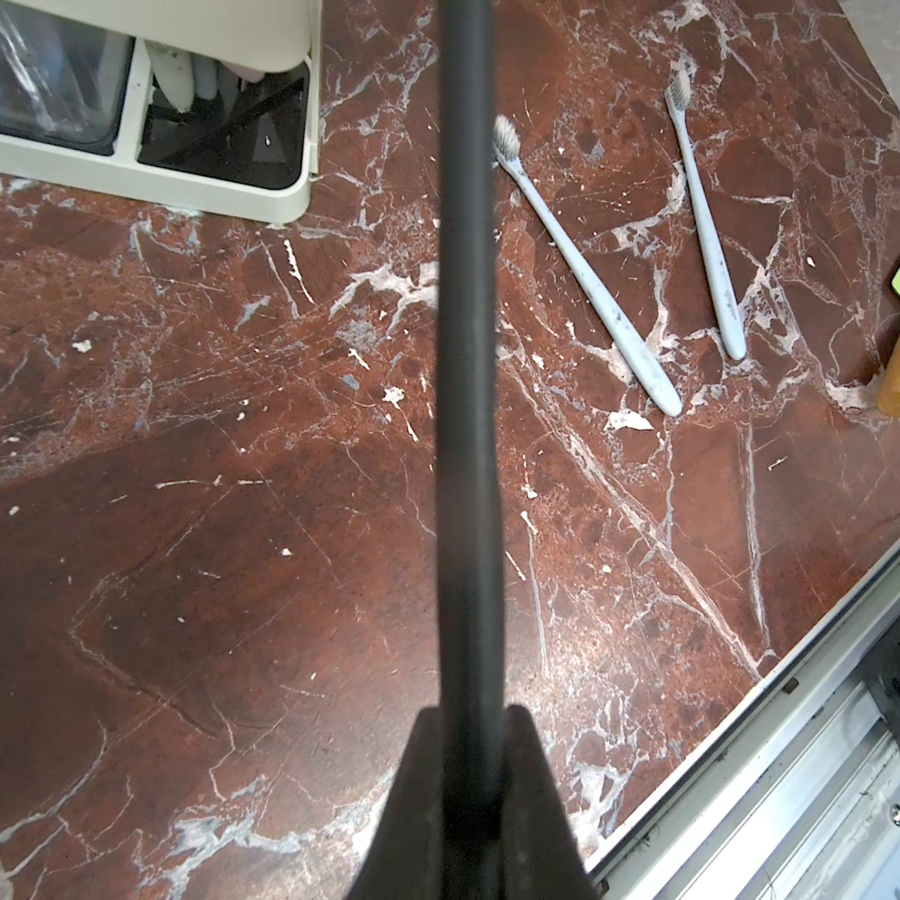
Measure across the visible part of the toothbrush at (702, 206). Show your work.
True span ≈ 18.6 cm
Endpoints: (674, 78), (737, 360)
Apparent span = √((737 − 674)² + (360 − 78)²) = 289 px
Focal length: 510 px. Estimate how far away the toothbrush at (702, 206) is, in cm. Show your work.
Distance = focal length × true span / apparent span = 510 × 18.6 / 289 = 32.8 cm
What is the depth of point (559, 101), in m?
0.32
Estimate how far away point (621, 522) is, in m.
0.27
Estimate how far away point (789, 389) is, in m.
0.33
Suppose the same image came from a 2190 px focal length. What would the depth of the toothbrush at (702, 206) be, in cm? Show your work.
Distance = focal length × true span / apparent span = 2190 × 18.6 / 289 = 140.9 cm
